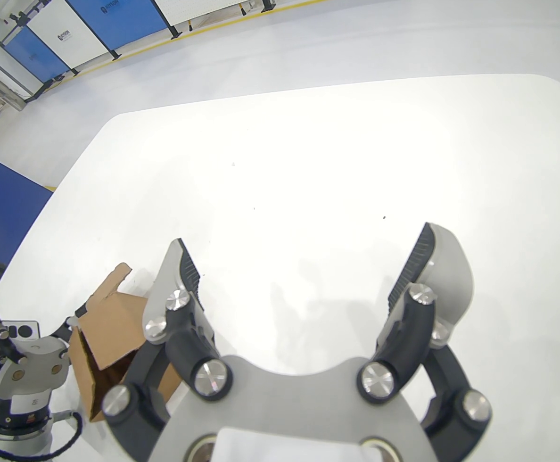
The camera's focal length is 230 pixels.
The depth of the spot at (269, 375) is 63 mm.
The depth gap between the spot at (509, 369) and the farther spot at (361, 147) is 148 mm.
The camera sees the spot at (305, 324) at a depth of 233 mm.
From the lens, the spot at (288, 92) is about 424 mm away.
